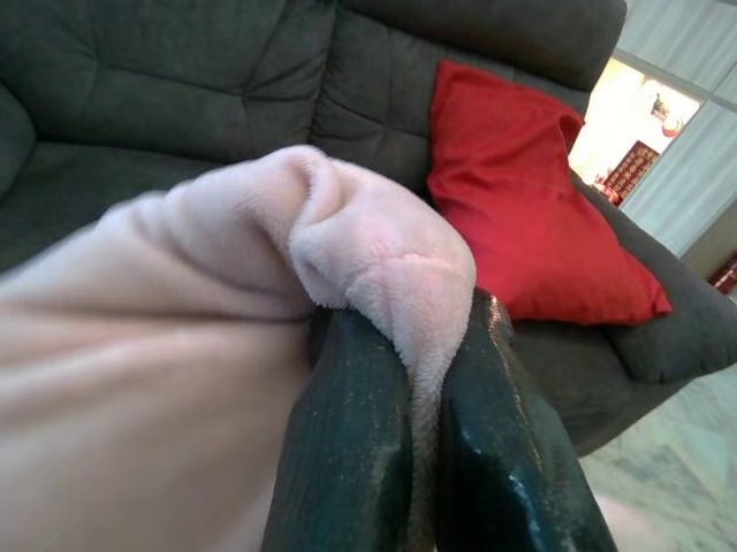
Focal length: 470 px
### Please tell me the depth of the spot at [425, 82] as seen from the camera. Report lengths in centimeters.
Somewhere near 93.2 cm.

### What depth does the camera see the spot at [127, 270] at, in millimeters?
Close to 101 mm.

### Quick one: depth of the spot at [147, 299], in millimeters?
The camera is 101 mm from the spot at [147, 299].

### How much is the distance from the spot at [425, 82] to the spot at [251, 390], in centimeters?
It's about 93.2 cm.

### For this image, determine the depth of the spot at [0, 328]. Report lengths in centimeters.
9.6 cm.

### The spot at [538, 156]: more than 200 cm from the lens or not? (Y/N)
N.

